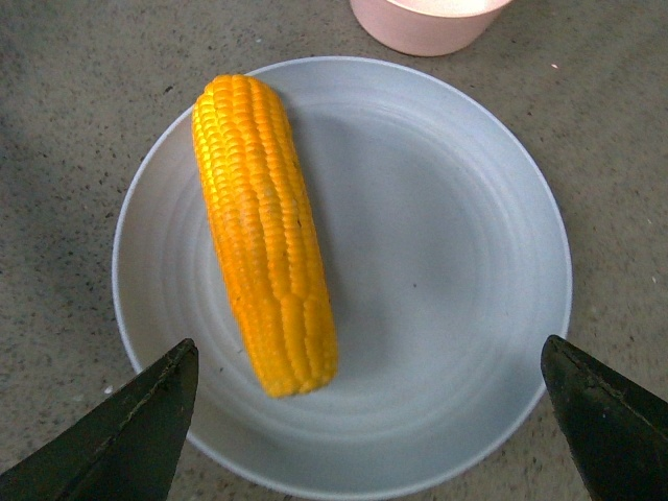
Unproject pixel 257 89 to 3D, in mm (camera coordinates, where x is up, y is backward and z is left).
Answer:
(82, -205, 38)

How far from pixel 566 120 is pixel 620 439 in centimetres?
26.0

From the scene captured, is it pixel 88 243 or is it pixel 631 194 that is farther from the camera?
pixel 631 194

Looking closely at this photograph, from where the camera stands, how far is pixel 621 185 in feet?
0.872

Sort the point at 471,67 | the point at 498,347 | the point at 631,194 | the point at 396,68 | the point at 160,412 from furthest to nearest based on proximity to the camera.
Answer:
1. the point at 471,67
2. the point at 631,194
3. the point at 396,68
4. the point at 498,347
5. the point at 160,412

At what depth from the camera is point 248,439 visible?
0.610 ft

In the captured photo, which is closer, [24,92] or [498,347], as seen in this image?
[498,347]

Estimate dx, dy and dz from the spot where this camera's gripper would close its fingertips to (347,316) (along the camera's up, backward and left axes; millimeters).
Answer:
(-9, -115, 1)

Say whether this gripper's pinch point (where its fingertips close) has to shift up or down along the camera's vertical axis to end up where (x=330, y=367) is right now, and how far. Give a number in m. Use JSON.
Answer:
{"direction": "down", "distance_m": 0.026}

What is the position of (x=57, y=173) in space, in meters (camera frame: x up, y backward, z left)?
(0.046, -0.234, 0.157)

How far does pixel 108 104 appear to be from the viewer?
25.2 centimetres

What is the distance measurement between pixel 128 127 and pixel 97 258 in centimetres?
8.3

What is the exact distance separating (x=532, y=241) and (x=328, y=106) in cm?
13.8

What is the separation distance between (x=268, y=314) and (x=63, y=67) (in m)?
0.219

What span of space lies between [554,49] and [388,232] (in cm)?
20.1

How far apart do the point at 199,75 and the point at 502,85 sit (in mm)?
203

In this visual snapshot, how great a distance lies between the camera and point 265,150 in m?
0.194

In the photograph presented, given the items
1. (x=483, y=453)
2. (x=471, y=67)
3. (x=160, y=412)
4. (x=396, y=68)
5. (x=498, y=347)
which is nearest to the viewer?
(x=160, y=412)

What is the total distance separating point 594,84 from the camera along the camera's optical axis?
0.961ft

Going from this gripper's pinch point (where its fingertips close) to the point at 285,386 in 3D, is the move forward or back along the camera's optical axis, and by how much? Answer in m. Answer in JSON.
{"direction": "forward", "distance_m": 0.071}

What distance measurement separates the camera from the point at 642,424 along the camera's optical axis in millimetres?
71

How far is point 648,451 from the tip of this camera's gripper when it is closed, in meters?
0.056

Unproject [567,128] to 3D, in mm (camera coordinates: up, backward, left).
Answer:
(85, -277, -156)

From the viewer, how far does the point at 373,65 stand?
0.239 meters

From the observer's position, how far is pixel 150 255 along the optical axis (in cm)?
20.6

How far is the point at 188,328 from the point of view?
0.205 metres

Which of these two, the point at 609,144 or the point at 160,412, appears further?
the point at 609,144
